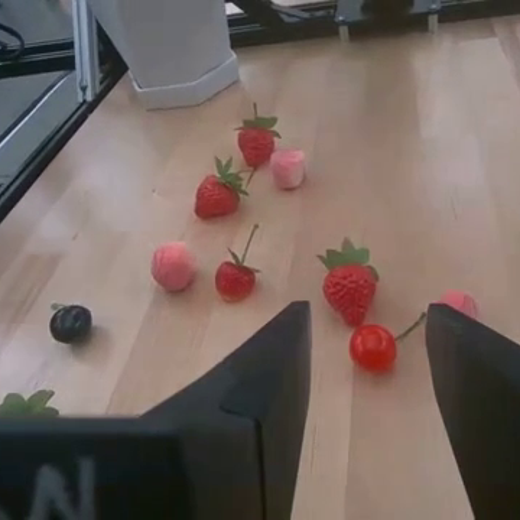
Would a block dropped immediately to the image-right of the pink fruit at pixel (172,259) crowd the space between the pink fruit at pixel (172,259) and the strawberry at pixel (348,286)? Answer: yes
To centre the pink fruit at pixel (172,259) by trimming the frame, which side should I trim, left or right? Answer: right
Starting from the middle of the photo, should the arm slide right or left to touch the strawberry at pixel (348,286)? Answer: right
